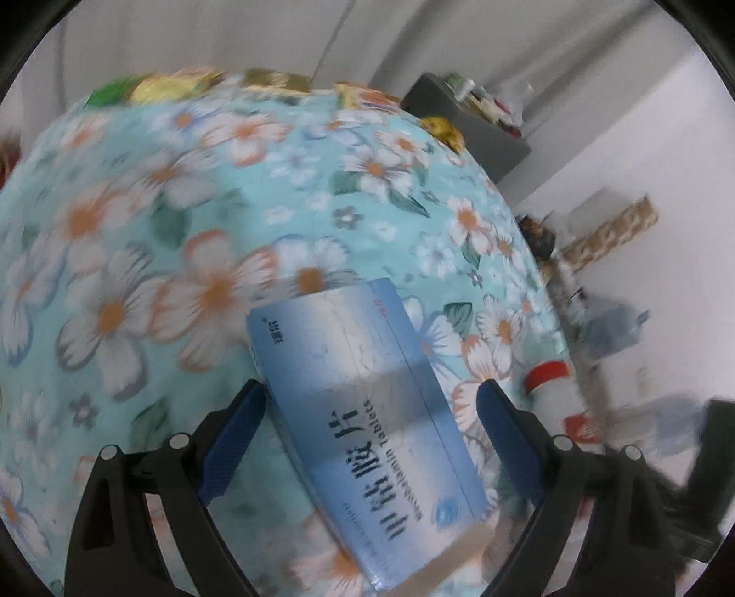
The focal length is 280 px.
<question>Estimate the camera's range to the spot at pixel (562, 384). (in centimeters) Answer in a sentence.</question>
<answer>The spot at pixel (562, 384) lies at roughly 16.8 cm from the camera.</answer>
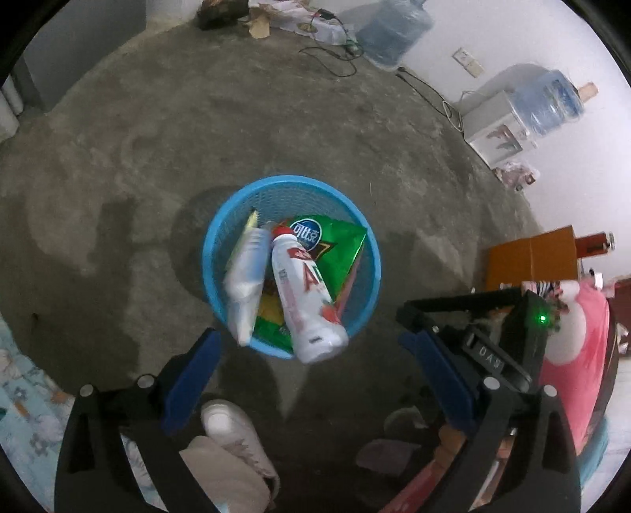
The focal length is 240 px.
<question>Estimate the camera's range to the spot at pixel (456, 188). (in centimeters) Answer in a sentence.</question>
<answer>The spot at pixel (456, 188) lies at roughly 78.4 cm from the camera.</answer>
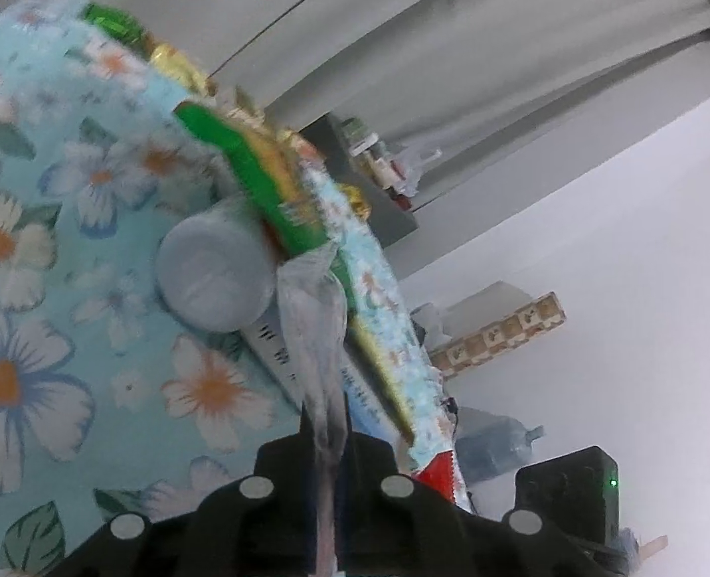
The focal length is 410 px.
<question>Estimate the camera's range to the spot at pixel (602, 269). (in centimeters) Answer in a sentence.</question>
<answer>The spot at pixel (602, 269) lies at roughly 174.7 cm from the camera.</answer>
